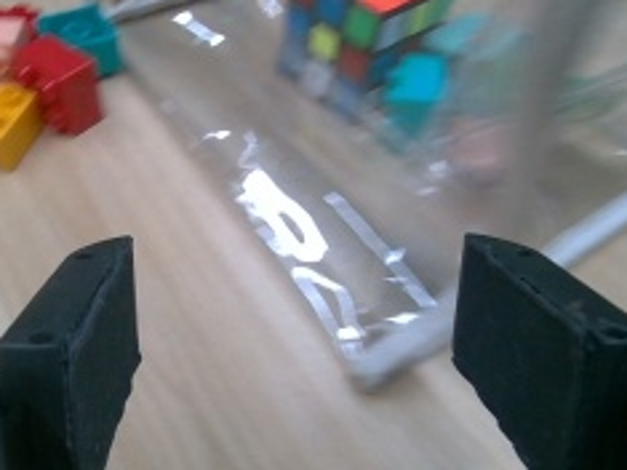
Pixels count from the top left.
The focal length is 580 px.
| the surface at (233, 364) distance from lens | 19 cm |
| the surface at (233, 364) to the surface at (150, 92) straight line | 15 cm |
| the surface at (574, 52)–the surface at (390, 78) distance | 18 cm |
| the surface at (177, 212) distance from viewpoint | 23 cm |
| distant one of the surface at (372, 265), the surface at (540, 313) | the surface at (372, 265) |
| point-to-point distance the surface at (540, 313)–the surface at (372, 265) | 15 cm |
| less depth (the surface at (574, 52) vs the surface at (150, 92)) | the surface at (574, 52) |
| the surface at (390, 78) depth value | 27 cm |
